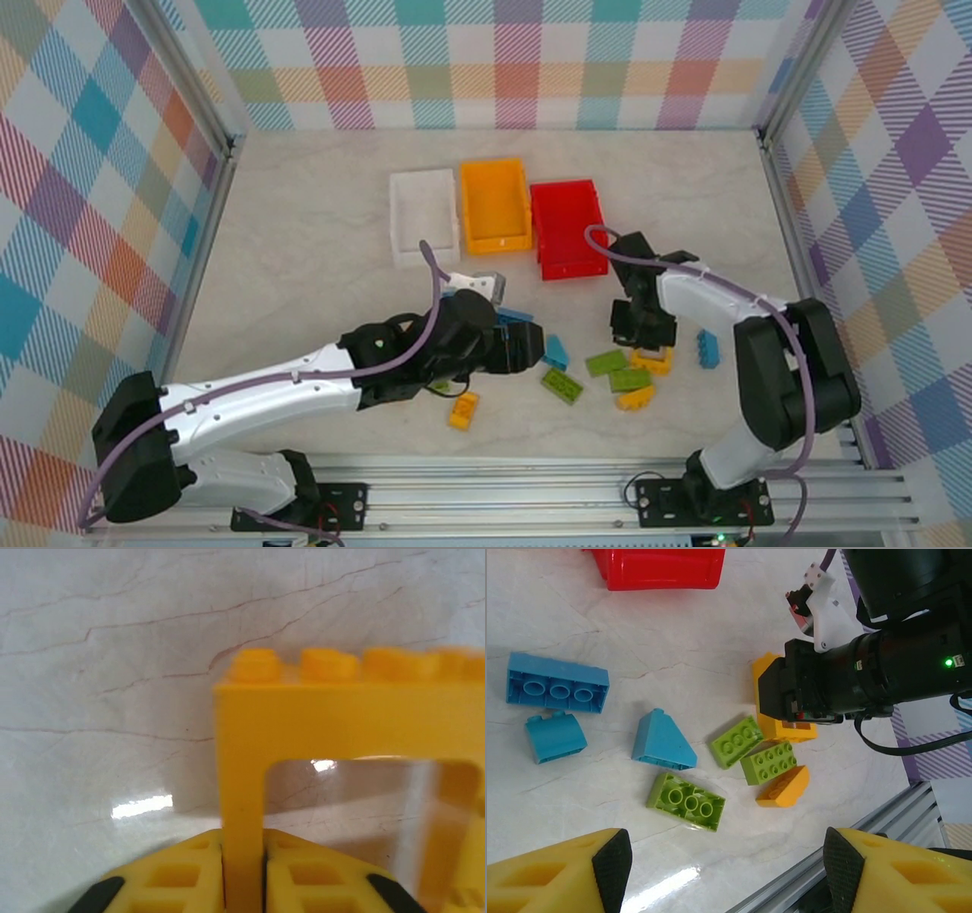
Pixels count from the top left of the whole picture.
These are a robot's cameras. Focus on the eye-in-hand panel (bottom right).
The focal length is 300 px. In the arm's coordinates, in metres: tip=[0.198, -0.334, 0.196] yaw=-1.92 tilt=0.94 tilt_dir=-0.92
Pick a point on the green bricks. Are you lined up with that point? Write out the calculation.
Green bricks: at (686, 801)
Spot straight below the gripper: (591, 831)
Offset right in the image ~ 0.077 m
Offset up in the image ~ 0.024 m
Image right, in the arm's axes = (cos(yaw), sin(yaw)) = (cos(-1.92), sin(-1.92)) = (-0.342, -0.940)
Image up, in the arm's axes = (-sin(yaw), cos(yaw)) = (0.940, -0.342)
Move = offset right * image right + offset up * image up = 0.077 * (-0.342, -0.940) + 0.024 * (0.940, -0.342) = (-0.004, -0.081) m
Target = tip + move = (0.198, -0.334) + (-0.004, -0.081) = (0.194, -0.415) m
Length of the move = sqrt((-0.004)**2 + (-0.081)**2) = 0.081 m
Lined up (within 0.02 m)? 0.081 >= 0.02, so no
